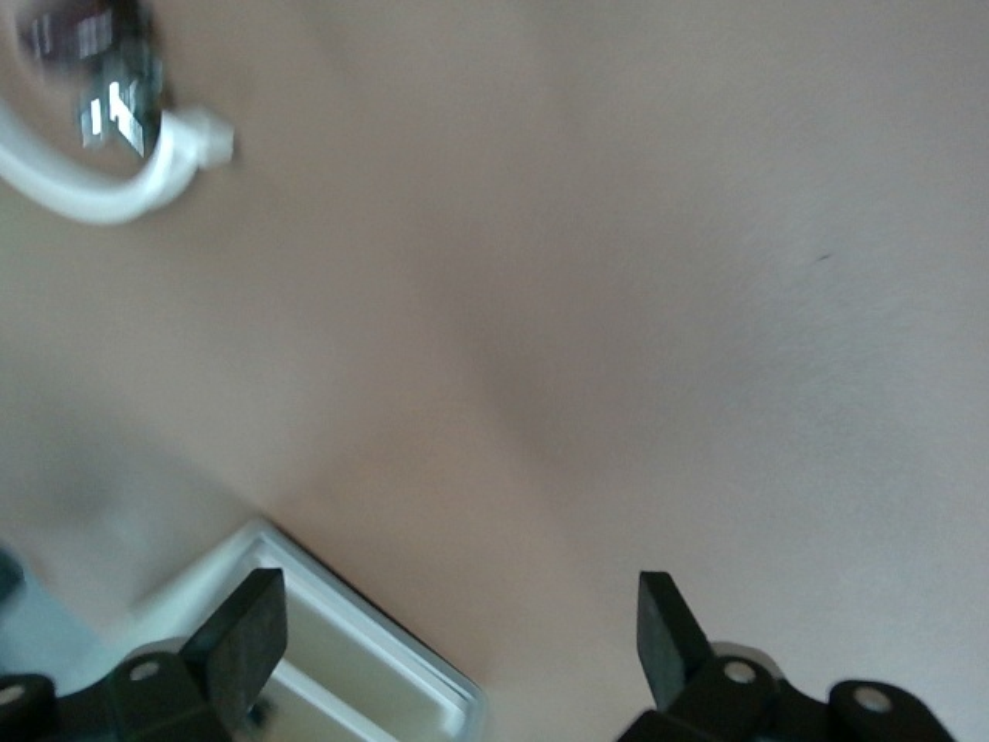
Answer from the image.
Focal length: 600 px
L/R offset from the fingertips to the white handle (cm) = left by 14.8
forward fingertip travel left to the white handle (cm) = 15.8
